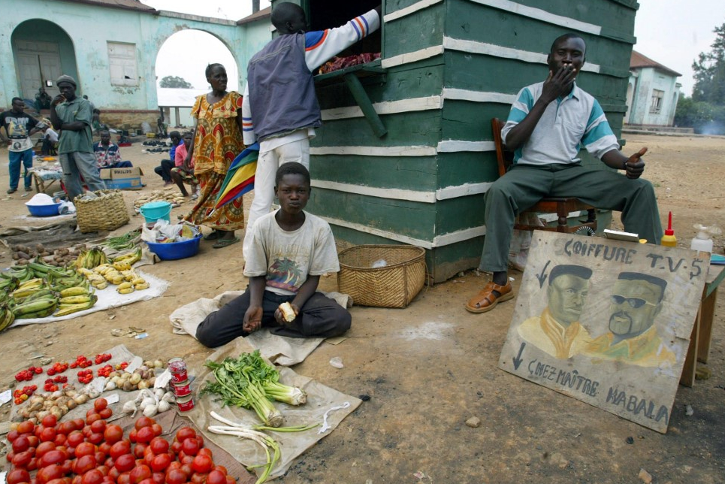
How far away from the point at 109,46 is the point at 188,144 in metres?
12.5

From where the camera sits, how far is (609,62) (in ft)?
15.2

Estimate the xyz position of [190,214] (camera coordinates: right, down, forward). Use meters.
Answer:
(-2.14, -0.34, 5.49)

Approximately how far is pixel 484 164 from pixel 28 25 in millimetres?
21787

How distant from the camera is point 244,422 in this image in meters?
2.16

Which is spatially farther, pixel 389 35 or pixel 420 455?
pixel 389 35

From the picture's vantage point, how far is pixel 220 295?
3.54 meters

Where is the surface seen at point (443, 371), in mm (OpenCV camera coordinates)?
(470, 750, 2570)

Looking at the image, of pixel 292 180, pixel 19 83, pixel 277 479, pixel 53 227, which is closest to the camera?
pixel 277 479

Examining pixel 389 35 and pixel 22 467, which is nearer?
pixel 22 467

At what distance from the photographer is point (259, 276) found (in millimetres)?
2953

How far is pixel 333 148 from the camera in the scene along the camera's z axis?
14.6 feet

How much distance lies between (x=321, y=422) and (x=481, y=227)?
2445 mm

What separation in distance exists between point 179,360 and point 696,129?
40.7 meters

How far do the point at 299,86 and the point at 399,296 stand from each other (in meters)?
1.96

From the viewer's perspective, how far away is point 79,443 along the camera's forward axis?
1.96 metres

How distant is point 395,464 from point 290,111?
290cm

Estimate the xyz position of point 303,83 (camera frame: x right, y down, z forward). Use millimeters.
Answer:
(-508, -1360, 3763)

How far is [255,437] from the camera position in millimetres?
2031

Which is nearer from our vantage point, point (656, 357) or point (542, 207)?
point (656, 357)

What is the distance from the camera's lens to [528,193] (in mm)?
3298

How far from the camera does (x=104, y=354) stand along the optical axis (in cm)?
285

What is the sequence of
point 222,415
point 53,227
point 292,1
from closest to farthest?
1. point 222,415
2. point 292,1
3. point 53,227
